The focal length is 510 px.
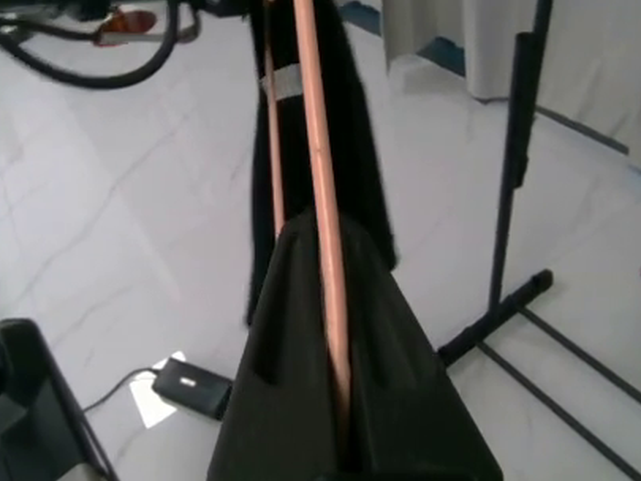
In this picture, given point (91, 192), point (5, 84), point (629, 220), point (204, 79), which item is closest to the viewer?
point (629, 220)

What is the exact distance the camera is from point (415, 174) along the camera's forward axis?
5.496ft

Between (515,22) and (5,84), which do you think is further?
(5,84)

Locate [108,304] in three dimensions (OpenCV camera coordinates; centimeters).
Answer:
(-63.8, 19.3, 149.2)

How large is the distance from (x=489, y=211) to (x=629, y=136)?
16.41 inches

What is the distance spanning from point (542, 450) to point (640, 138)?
841 millimetres

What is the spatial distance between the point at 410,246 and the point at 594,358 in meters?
0.53

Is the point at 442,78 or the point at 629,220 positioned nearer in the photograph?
the point at 629,220

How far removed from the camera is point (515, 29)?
1.52 m

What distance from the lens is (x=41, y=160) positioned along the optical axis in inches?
81.91

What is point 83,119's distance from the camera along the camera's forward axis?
223.4 centimetres

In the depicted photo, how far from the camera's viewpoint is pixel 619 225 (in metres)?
1.43

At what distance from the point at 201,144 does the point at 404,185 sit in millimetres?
790

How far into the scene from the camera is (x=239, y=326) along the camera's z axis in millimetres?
1374

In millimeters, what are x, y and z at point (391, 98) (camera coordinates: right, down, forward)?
(265, -533, 1956)

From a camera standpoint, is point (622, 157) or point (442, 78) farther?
point (442, 78)

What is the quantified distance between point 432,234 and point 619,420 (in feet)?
2.09

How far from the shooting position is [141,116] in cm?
213.8

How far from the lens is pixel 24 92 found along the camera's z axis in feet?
8.38

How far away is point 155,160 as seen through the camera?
1.92m

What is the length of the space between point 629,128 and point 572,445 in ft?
2.90

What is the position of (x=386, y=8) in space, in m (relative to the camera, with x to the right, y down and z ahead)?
(0.215, -0.757, 1.690)

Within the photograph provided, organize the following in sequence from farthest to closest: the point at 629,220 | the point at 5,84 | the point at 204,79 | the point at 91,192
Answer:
the point at 5,84 → the point at 204,79 → the point at 91,192 → the point at 629,220
